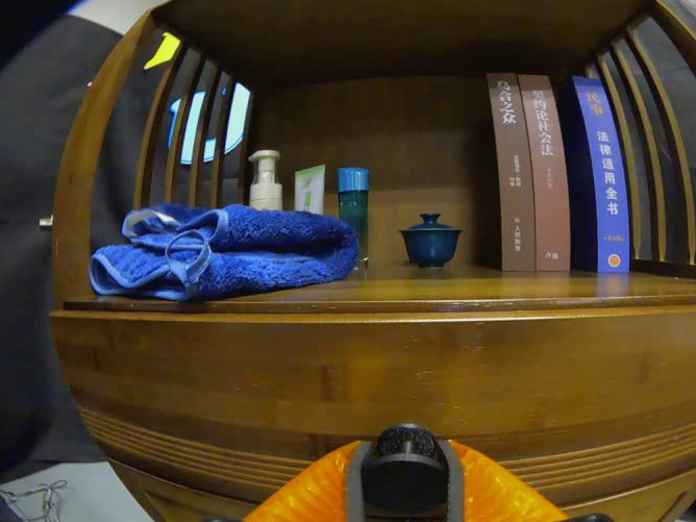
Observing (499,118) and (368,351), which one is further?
(499,118)

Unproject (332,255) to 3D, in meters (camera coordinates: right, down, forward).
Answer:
(-0.013, -0.005, 0.291)

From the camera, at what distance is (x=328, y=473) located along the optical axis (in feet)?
0.328

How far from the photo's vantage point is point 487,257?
1.519 ft

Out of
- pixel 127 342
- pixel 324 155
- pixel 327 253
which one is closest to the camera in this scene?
pixel 127 342

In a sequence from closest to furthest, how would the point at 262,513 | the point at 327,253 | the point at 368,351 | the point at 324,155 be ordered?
the point at 262,513 < the point at 368,351 < the point at 327,253 < the point at 324,155

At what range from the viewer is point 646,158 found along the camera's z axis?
24.6 cm

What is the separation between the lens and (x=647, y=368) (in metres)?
0.117

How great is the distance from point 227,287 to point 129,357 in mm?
85

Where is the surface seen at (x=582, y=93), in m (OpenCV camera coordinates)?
(0.244, -0.234, 0.272)

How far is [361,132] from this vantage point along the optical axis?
503 millimetres

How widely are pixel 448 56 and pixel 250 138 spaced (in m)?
0.344

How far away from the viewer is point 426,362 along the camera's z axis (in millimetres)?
145

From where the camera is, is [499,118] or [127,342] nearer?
[127,342]

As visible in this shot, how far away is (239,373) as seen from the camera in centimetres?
16.0

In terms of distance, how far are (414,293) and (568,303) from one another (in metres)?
0.085

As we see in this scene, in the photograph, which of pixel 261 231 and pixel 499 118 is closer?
pixel 261 231

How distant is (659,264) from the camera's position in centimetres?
23.7

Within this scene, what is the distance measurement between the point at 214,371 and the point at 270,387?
0.033 metres

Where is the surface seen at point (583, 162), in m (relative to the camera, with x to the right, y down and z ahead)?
(0.241, -0.133, 0.287)

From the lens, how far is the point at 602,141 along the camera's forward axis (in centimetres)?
26.7

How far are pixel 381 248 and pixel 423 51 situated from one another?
35.6 cm
